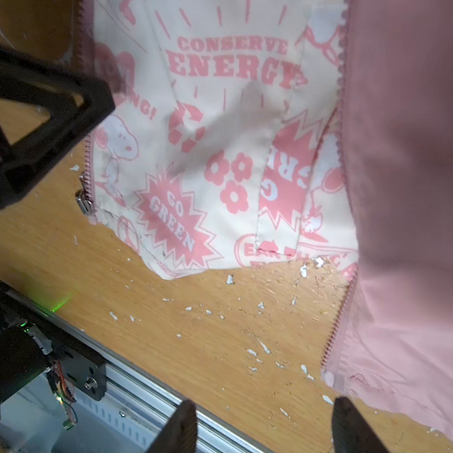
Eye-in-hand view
Question: Moving forward 20cm along where it's aimed, does the hand stay short of the metal zipper slider at x=84, y=204?
Answer: No

Question: Tell me how to nudge the arm so it's aiming right at the metal zipper slider at x=84, y=204. Answer in cm.
Answer: Left: 13.7cm, up: 1.7cm

